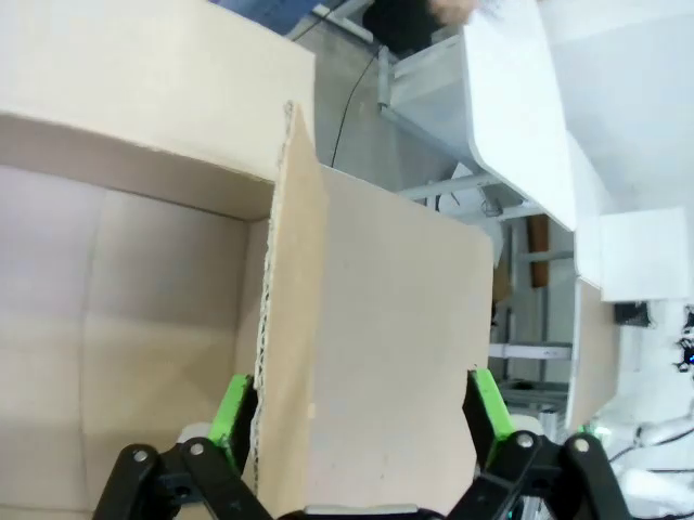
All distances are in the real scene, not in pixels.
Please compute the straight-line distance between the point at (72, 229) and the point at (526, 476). about 29.1 centimetres
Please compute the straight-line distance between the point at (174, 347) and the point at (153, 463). about 20.6 centimetres
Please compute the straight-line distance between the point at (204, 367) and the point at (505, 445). about 24.9 centimetres
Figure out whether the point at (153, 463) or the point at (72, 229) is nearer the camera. the point at (153, 463)
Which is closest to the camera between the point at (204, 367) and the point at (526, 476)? the point at (526, 476)
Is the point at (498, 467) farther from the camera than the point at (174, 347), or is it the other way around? the point at (174, 347)
